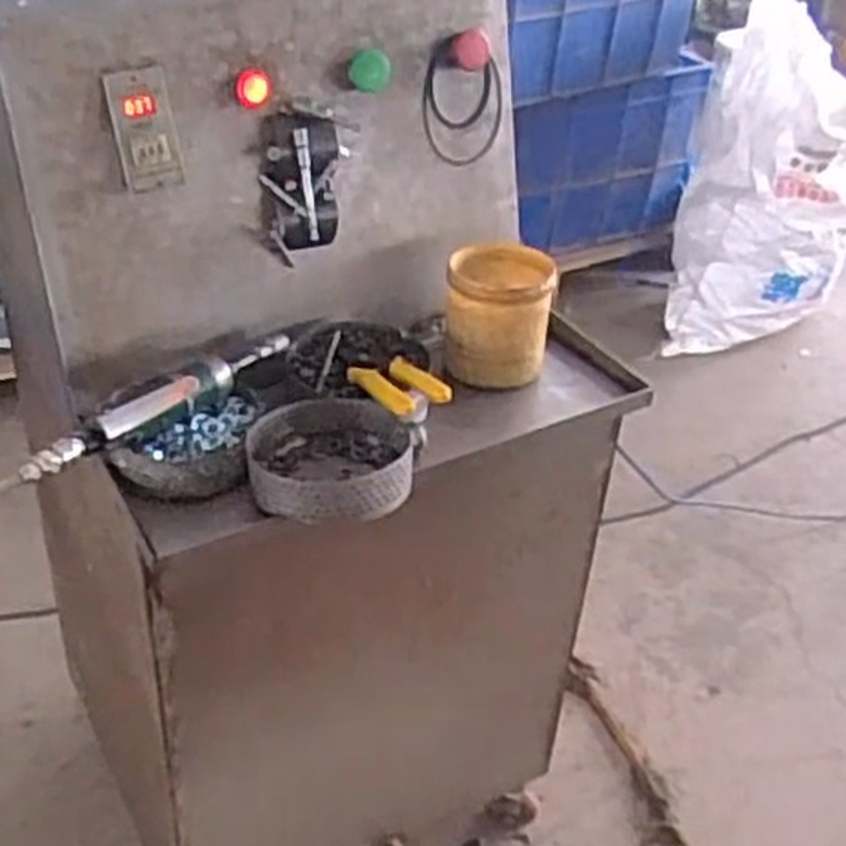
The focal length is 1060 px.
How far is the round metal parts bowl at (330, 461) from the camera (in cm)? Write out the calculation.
Opposite edges: (245, 460), (415, 460)
Real span: about 14.3 cm
Apparent span = 415 - 245 = 170 px
Depth = focal length * real span / apparent span = 1060 * 14.3 / 170 = 89.2 cm
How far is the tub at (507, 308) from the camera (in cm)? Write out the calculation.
Opposite edges: (501, 242), (501, 391)
Real span: about 14.6 cm
Apparent span = 391 - 242 = 149 px
Depth = focal length * real span / apparent span = 1060 * 14.6 / 149 = 103.9 cm
